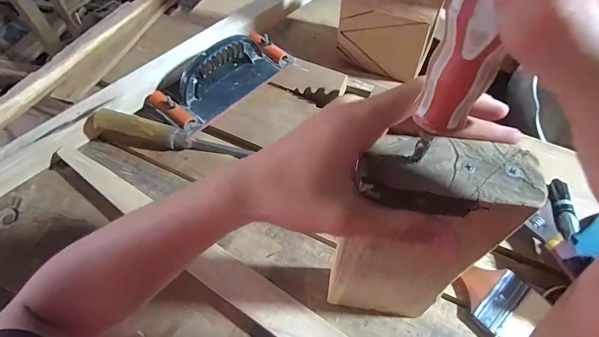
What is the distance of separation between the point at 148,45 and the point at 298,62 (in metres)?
0.28

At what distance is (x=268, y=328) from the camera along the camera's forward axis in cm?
34.9

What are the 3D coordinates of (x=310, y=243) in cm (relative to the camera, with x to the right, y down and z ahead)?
(1.3, 8.9, 42.0)

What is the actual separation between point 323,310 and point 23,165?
16.59 inches

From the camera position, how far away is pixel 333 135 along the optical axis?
0.628ft

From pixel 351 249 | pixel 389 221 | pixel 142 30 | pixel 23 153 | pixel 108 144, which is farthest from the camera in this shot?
pixel 142 30

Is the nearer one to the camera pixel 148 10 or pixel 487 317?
pixel 487 317

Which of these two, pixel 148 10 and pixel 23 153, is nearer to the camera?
pixel 23 153

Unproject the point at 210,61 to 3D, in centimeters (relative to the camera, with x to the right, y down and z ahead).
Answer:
(-12.7, -15.3, 50.1)

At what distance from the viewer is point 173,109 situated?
1.656ft

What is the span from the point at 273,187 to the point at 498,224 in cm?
13.1

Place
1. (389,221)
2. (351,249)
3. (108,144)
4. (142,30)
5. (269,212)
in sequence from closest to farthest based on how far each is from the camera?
(389,221) < (269,212) < (351,249) < (108,144) < (142,30)

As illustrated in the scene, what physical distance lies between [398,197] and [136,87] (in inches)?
17.86

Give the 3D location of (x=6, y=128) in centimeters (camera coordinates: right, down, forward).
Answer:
(-40.4, -5.5, 48.6)

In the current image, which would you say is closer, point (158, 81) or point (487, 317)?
point (487, 317)

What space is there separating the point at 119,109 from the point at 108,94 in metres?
0.03

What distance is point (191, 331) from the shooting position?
366 mm

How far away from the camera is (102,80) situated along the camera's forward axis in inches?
21.88

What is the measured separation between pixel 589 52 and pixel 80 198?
51.3 cm

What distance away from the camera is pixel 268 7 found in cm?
62.9

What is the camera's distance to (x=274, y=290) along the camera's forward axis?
0.37m

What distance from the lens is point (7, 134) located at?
1.605 ft

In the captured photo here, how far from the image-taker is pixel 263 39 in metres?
0.58
